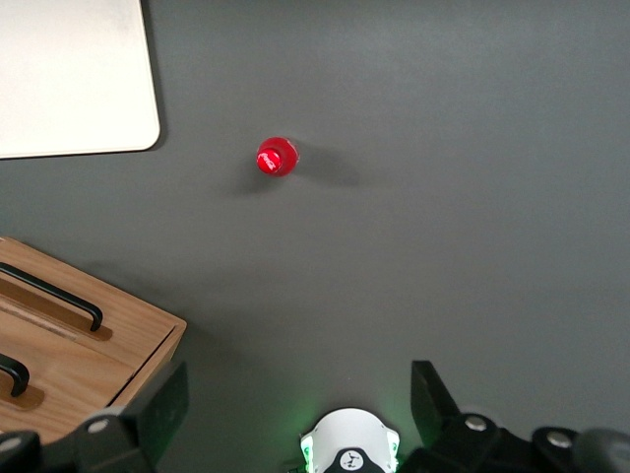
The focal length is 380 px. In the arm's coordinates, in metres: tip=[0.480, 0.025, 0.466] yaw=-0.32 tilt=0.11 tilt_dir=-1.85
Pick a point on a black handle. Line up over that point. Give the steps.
Black handle: at (12, 367)
Where the gripper would land: (313, 198)
Error right in the picture ~ -0.314 m
Error up in the picture ~ -0.131 m
Picture right, in the arm's axes = (cos(yaw), sin(yaw)) = (cos(-0.32), sin(-0.32)) = (0.949, -0.315)
Picture up, in the arm's axes = (-sin(yaw), cos(yaw)) = (0.315, 0.949)
Move = error right * picture right + error up * picture up = -0.314 * (0.949, -0.315) + (-0.131) * (0.315, 0.949) = (-0.339, -0.025) m
Target = tip + move = (0.480, 0.025) + (-0.339, -0.025) = (0.141, 0.000) m
Distance to move = sqrt((-0.339)**2 + (-0.025)**2) = 0.340 m
Lined up already (within 0.02 m)? 0.340 >= 0.02, so no
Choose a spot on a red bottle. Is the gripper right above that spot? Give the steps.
Red bottle: at (279, 157)
Where the gripper would land: (313, 198)
Error right in the picture ~ -0.035 m
Error up in the picture ~ 0.075 m
Picture right, in the arm's axes = (cos(yaw), sin(yaw)) = (cos(-0.32), sin(-0.32)) = (0.949, -0.315)
Picture up, in the arm's axes = (-sin(yaw), cos(yaw)) = (0.315, 0.949)
Move = error right * picture right + error up * picture up = -0.035 * (0.949, -0.315) + 0.075 * (0.315, 0.949) = (-0.010, 0.082) m
Target = tip + move = (0.480, 0.025) + (-0.010, 0.082) = (0.470, 0.107) m
Distance to move = sqrt((-0.010)**2 + 0.082**2) = 0.083 m
Lined up (within 0.02 m)? 0.083 >= 0.02, so no
